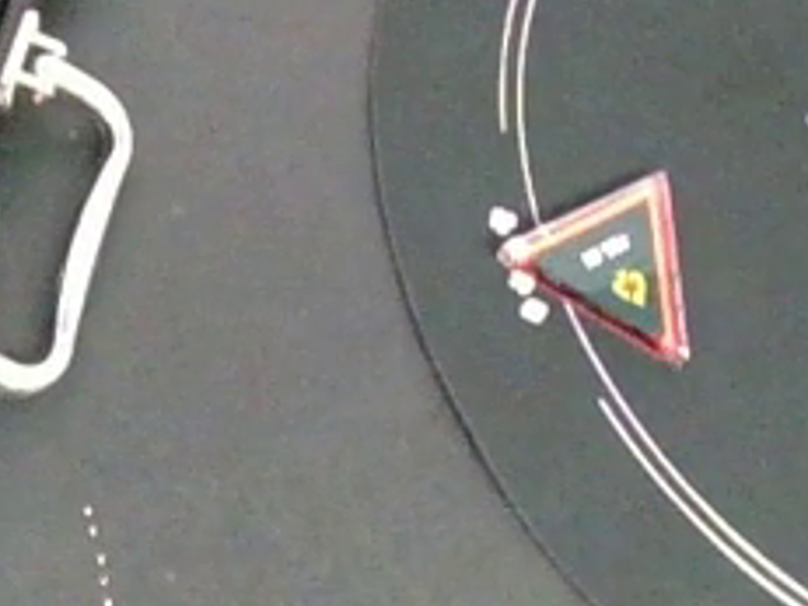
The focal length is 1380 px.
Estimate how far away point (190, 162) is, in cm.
44.0
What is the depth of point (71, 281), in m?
0.401
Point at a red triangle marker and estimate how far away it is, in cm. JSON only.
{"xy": [606, 260], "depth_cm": 45.6}
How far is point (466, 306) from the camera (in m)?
0.441
